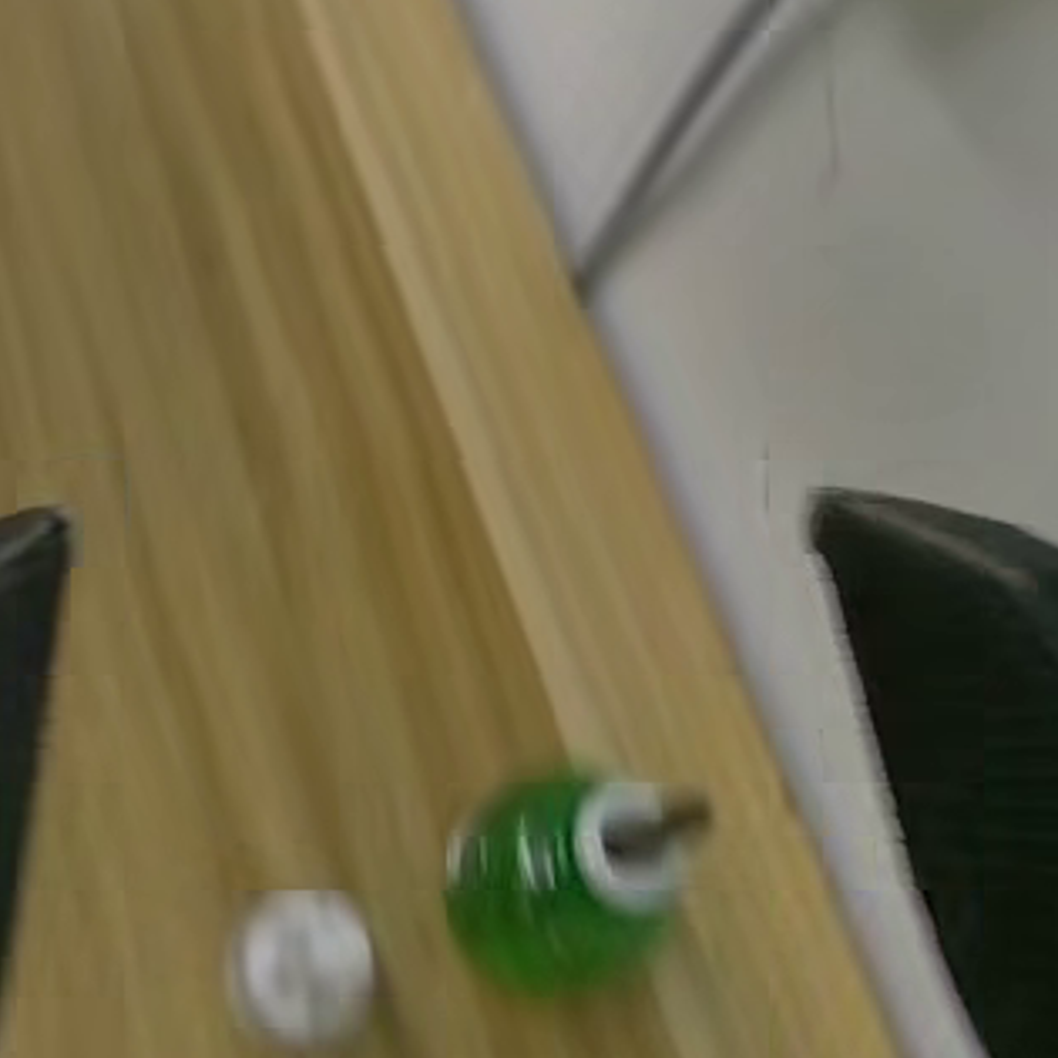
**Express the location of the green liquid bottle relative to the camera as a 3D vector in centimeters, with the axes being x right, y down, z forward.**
[4.0, 8.1, 22.9]

